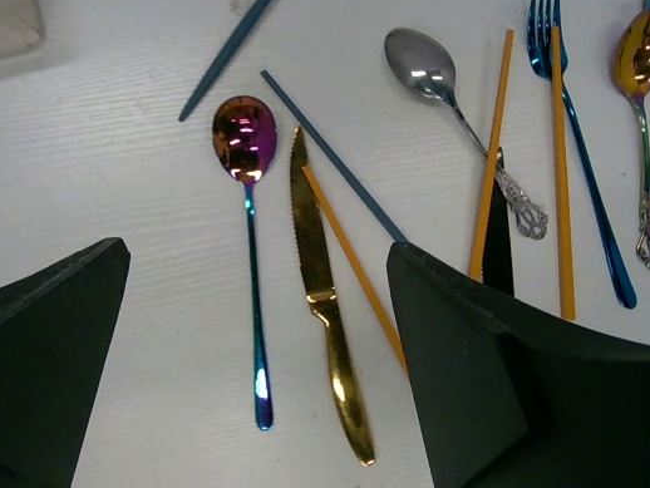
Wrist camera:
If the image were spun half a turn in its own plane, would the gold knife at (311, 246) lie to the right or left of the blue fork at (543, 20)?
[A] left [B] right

B

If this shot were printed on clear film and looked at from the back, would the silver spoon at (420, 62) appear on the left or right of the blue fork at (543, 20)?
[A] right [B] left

A

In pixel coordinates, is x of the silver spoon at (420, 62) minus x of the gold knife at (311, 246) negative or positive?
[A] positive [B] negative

A

